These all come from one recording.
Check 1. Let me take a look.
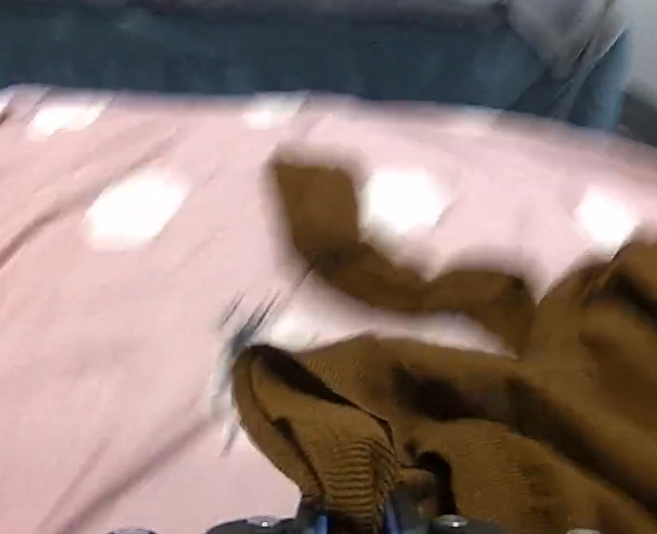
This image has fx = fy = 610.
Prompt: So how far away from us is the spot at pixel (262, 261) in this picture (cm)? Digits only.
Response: 41.8

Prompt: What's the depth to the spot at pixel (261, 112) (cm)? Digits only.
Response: 55.1

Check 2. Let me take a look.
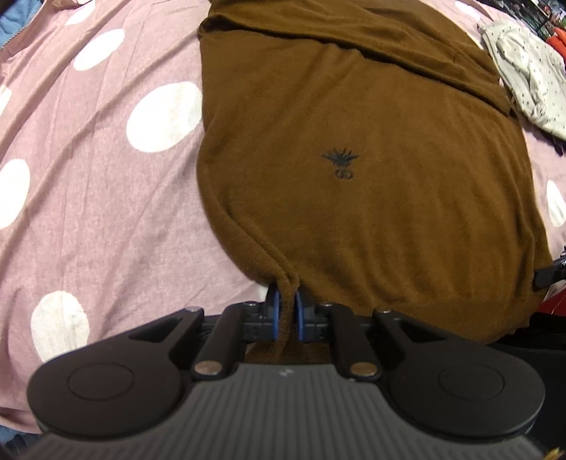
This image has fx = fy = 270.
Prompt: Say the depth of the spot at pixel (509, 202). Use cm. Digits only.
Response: 21.5

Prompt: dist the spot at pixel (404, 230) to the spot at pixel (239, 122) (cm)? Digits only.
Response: 15.3

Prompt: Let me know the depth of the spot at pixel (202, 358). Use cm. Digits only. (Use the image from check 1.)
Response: 35.4

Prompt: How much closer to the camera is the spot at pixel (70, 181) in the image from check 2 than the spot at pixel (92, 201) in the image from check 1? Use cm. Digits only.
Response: 26.9

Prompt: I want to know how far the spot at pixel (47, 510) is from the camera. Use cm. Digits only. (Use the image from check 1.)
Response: 27.5

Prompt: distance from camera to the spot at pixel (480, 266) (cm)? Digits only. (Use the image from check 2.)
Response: 19.3

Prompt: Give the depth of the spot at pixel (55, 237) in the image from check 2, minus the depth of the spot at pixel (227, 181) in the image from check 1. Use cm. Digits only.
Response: -31.5

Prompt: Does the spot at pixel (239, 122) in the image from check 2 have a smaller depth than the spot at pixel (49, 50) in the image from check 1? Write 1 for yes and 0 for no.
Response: 1

